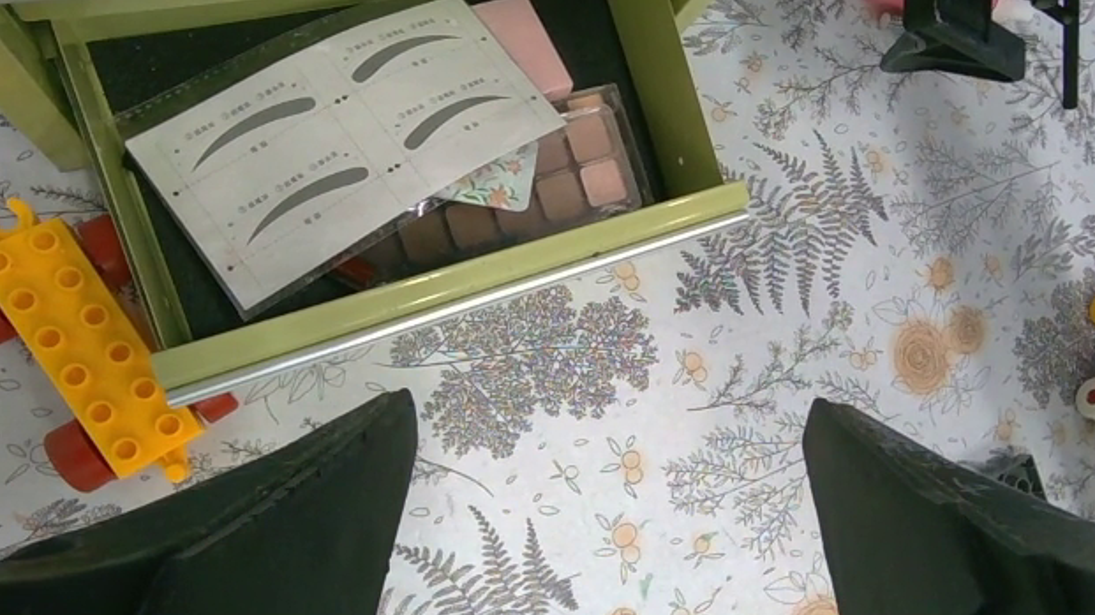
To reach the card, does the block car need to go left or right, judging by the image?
right

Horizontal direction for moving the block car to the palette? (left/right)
right

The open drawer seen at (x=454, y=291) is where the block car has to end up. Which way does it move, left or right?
right

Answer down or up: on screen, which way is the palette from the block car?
up

